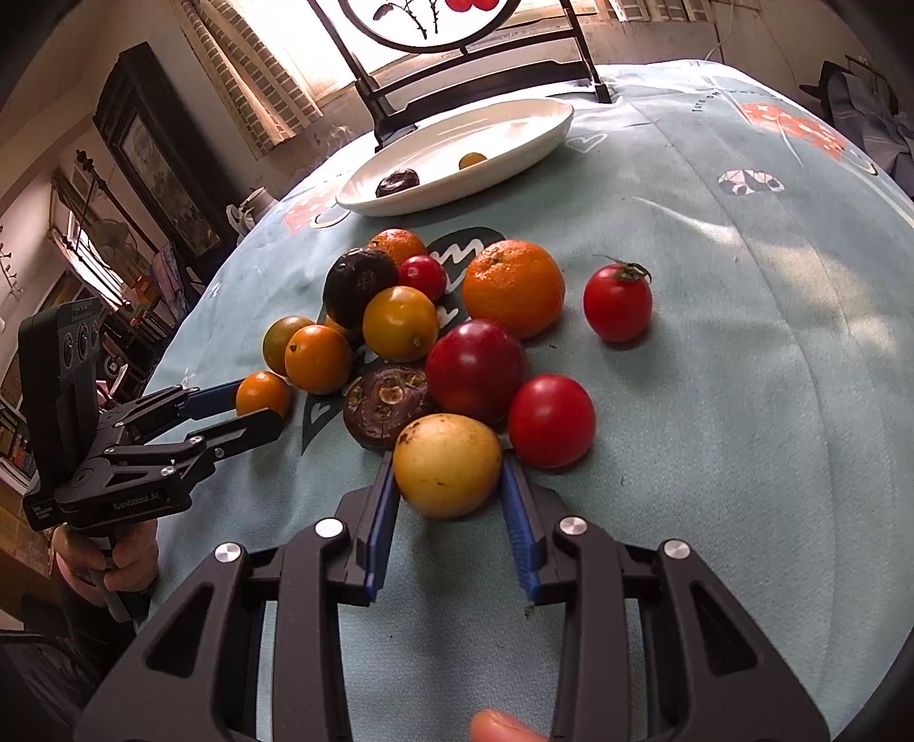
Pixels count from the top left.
As the frame is displayed, does the dark brown fruit at pixel (363, 271) sit down or up from the red tomato at pixel (550, 418)?
Answer:
Up.
Taking the plate at pixel (515, 132) as the reference, is the red tomato at pixel (550, 418) farther or closer from the camera's point of view?
Answer:
Closer.
Does the width of the yellow fruit at pixel (445, 457) fall short of 1 centimetre? True or false?
Answer:
False.
Looking from the plate at pixel (515, 132) in the image, is the yellow fruit at pixel (445, 457) up or down?
Answer:
Down.
For the dark brown fruit at pixel (363, 271) to reach the red tomato at pixel (550, 418), which depth direction relative to the camera is needed: farther or closer?
Answer:
Closer.
From the camera's point of view, does the yellow fruit at pixel (445, 457) need to move closer or farther to get to the dark brown fruit at pixel (363, 271)?
Answer:
Farther.
Someone wants to drag the red tomato at pixel (550, 418) to the dark brown fruit at pixel (363, 271). Do they drag it right or left in the picture?
Answer:
Left.
